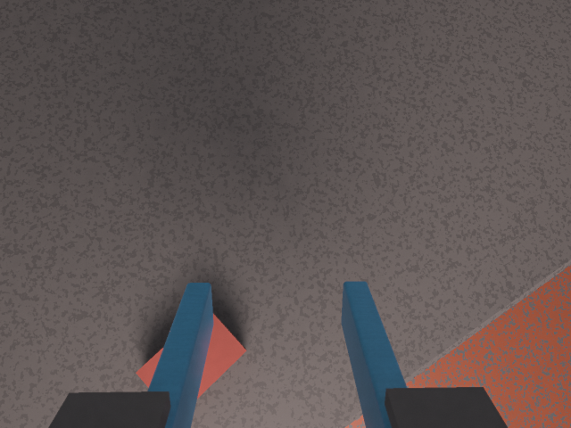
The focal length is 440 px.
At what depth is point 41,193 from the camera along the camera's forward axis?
146 mm

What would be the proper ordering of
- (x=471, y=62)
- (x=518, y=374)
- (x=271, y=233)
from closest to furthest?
(x=271, y=233)
(x=471, y=62)
(x=518, y=374)

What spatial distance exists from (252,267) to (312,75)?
2.97 inches

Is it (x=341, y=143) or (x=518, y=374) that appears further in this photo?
(x=518, y=374)

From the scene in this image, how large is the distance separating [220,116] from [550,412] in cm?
100.2

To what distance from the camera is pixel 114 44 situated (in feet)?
0.530

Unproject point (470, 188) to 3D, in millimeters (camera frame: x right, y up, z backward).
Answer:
(67, 9, -162)

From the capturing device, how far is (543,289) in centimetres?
94.1

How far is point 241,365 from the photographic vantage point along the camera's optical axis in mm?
139

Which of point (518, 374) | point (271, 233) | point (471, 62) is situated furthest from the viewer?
point (518, 374)

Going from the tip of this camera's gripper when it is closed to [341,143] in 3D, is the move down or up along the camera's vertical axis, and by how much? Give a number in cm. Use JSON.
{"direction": "up", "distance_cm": 4.9}

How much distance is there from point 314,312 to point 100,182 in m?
0.083

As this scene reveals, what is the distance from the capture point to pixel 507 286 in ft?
0.505

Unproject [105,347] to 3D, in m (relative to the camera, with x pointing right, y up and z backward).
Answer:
(-0.055, -0.041, -0.136)

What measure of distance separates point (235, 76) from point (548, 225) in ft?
0.415

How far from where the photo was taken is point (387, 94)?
168 millimetres

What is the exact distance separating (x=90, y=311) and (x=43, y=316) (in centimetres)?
1.4

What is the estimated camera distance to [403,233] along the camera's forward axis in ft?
0.508

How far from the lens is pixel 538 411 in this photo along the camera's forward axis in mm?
878

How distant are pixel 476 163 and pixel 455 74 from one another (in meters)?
0.037

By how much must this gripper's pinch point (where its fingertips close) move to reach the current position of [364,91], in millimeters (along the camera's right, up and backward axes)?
(32, 69, -50)

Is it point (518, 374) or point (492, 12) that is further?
point (518, 374)

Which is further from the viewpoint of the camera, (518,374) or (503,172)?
(518,374)

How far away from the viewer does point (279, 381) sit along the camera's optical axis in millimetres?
139

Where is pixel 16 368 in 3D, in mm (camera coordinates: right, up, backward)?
(-80, -46, -132)

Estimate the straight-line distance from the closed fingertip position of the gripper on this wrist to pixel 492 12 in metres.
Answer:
0.151
